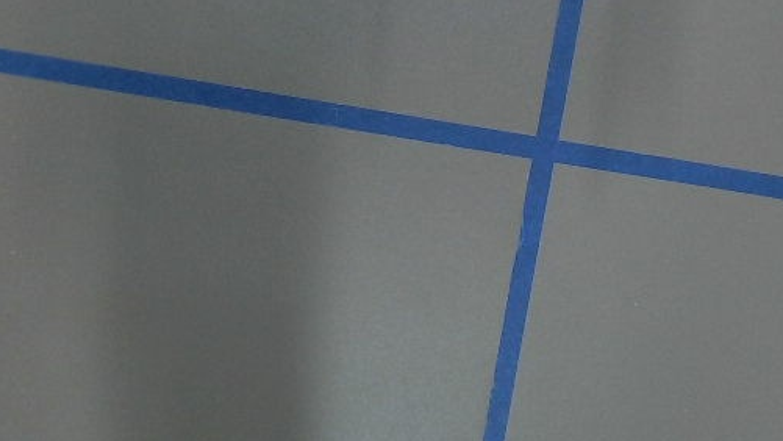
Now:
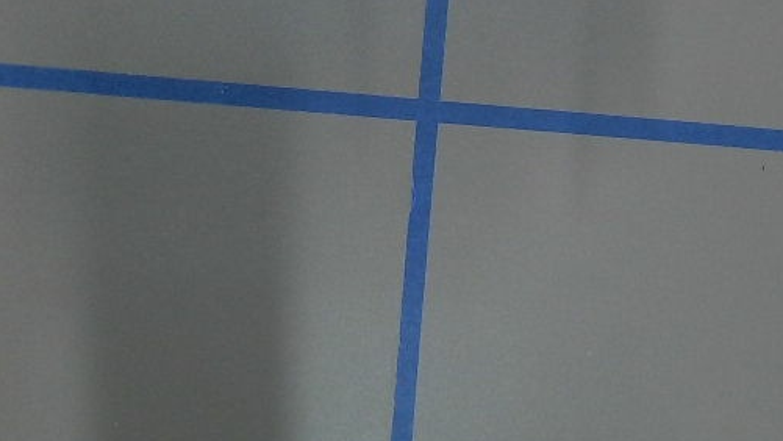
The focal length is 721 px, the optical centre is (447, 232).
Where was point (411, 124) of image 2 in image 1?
[526, 162]
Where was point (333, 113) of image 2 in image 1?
[448, 144]
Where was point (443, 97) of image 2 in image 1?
[561, 137]
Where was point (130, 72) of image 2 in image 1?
[245, 87]
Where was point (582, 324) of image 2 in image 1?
[679, 376]
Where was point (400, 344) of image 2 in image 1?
[494, 383]
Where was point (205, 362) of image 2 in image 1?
[296, 386]
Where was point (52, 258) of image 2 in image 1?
[150, 270]
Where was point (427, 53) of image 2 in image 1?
[549, 90]
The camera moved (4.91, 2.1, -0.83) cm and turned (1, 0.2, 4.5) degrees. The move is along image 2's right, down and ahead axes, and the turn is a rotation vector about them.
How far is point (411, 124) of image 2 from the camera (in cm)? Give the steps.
Match in image 1: (526, 162)
Lens distortion: small
Corrected for the turn = (526, 162) rotated by (-1, -0.2, -4.5) degrees = (518, 169)
Parallax in x = 518 - 411 = 107 px
Pixels from centre = 518 - 447 = 71 px
Depth = (focal length * move right - pixels from centre * move ahead) / parallax = (721 * 4.91 - 71 * (-0.83)) / 107 = (3540.11 - (-58.93)) / 107 = 3599.04 / 107 = 33.6 cm
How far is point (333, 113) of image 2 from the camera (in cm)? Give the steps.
Match in image 1: (448, 144)
Lens distortion: small
Corrected for the turn = (448, 144) rotated by (-1, -0.2, -4.5) degrees = (439, 157)
Parallax in x = 439 - 333 = 106 px
Pixels from centre = 439 - 447 = -8 px
Depth = (focal length * move right - pixels from centre * move ahead) / parallax = (721 * 4.91 - (-8) * (-0.83)) / 106 = (3540.11 - 6.64) / 106 = 3533.47 / 106 = 33.3 cm
